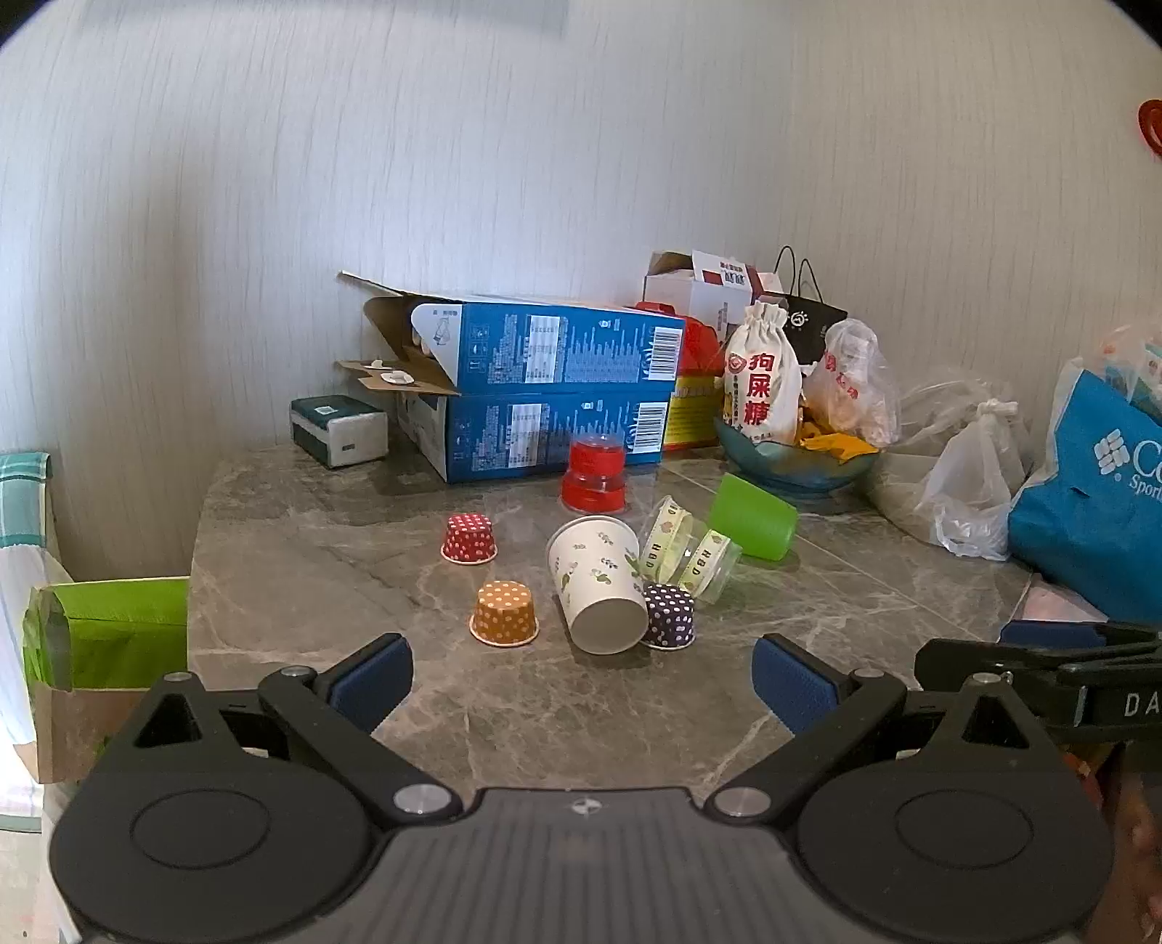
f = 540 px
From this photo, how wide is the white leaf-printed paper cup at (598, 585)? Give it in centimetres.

6.0 centimetres, roughly.

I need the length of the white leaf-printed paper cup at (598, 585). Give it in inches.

It's about 4.0 inches long.

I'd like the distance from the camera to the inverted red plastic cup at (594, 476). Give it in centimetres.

Approximately 56.6 centimetres.

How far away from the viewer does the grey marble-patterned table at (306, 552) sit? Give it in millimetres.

About 443 millimetres.

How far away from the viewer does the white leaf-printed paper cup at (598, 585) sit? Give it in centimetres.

That's 34.9 centimetres.

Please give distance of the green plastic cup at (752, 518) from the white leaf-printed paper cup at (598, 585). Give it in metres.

Estimated: 0.210 metres.

